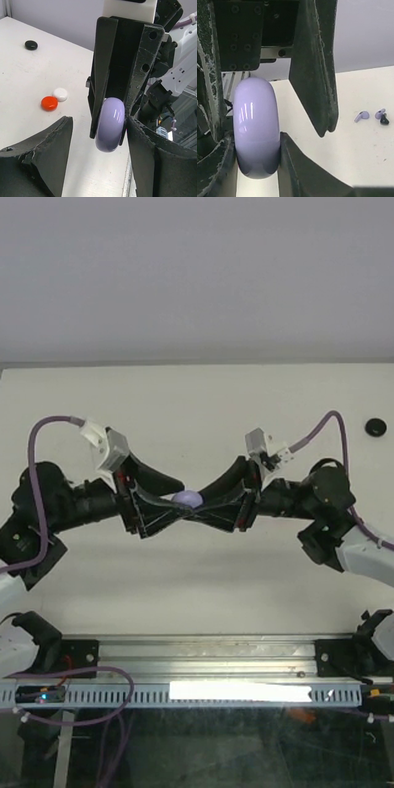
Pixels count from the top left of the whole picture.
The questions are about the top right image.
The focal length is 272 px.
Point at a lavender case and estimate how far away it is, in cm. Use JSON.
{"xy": [255, 124], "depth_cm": 11.3}
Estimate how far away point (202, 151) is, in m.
0.511
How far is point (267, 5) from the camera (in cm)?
17.8
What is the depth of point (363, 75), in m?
0.659
